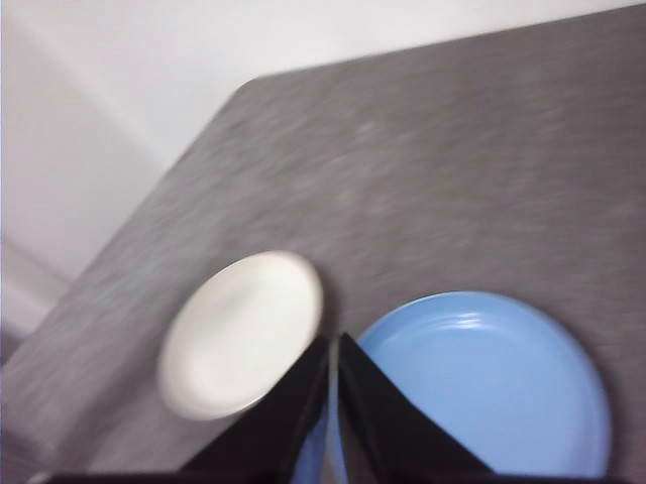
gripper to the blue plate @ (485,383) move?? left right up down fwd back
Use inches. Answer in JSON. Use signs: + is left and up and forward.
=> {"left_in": -4.7, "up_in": -6.4, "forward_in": 7.4}
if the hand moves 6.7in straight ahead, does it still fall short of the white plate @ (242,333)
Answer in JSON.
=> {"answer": true}
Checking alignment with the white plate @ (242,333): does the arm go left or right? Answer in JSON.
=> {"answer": "left"}
